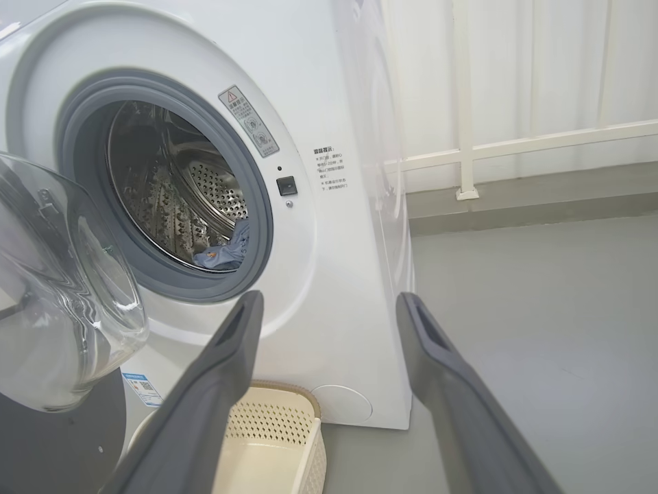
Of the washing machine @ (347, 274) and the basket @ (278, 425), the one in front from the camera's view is the washing machine.
